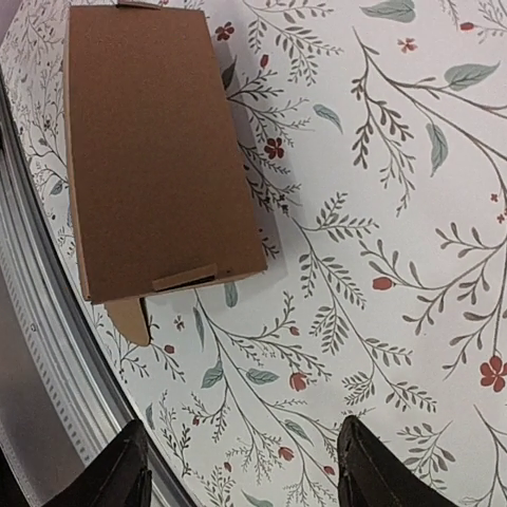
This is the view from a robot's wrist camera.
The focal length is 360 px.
the box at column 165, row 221 lateral side vs the fingertips - left
gripper approach distance the box - 4 inches
